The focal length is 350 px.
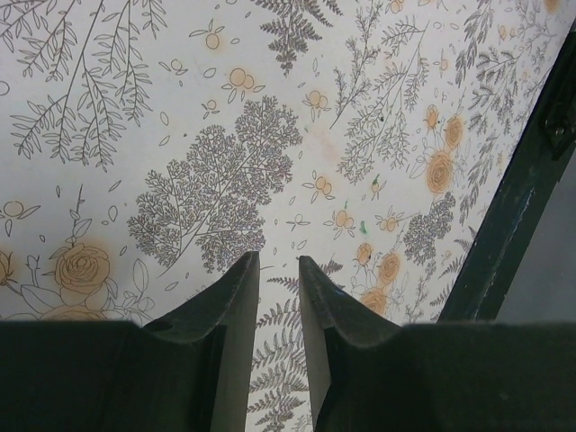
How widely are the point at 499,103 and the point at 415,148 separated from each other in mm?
142

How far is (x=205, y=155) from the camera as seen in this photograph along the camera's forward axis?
21.4cm

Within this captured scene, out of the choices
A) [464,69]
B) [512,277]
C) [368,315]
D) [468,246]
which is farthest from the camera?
[512,277]

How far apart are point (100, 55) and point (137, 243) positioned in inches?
3.94

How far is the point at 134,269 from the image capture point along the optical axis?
20.4 centimetres

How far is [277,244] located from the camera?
0.834ft

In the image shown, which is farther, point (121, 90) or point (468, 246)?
point (468, 246)

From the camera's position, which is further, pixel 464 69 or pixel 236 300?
pixel 464 69

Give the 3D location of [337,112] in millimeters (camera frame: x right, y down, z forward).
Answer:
(42, -79, 261)

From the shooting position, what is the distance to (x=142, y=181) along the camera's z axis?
0.647ft

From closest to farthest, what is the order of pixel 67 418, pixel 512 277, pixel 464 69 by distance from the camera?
pixel 67 418
pixel 464 69
pixel 512 277

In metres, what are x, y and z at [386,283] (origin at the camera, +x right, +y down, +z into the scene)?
(0.098, 0.059, 0.328)

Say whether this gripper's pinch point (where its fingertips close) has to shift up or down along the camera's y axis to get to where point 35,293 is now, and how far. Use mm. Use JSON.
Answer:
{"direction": "down", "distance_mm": 20}

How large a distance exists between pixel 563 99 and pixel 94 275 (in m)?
0.552

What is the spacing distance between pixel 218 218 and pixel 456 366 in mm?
203

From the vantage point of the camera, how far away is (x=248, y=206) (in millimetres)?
236

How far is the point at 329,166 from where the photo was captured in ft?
0.873

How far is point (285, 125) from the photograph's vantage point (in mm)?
240

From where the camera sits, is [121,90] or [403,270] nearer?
[121,90]

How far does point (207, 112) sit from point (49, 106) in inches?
3.14

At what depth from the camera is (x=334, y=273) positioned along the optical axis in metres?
0.290

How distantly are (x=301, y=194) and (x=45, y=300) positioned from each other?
0.168 metres

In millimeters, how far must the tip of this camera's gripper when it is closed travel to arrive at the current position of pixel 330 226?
135

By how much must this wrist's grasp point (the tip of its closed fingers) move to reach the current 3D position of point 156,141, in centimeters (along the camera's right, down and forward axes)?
(-6.9, -6.1, 4.8)

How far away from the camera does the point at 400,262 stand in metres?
0.334

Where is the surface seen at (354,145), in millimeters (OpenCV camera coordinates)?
(57, -58, 275)

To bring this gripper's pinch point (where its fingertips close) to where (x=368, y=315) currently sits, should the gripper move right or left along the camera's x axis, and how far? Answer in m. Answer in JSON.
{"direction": "right", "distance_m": 0.022}
